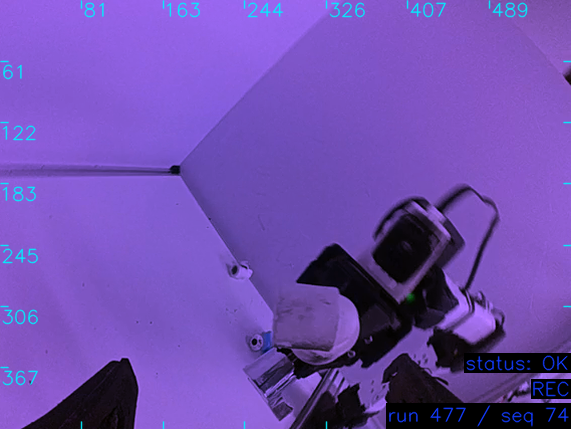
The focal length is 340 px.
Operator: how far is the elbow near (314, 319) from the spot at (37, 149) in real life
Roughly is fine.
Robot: 67 cm
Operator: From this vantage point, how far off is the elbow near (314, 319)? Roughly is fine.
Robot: 16 cm
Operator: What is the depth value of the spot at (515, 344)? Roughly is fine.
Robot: 68 cm
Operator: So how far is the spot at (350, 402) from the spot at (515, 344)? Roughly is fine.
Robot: 44 cm
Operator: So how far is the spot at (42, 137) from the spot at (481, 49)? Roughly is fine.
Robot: 99 cm
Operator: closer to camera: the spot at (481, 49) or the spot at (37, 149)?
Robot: the spot at (37, 149)
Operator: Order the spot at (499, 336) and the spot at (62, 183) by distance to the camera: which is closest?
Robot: the spot at (499, 336)
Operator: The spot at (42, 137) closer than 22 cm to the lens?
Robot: no
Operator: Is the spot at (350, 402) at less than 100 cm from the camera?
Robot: yes
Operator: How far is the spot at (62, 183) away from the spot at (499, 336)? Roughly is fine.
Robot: 86 cm
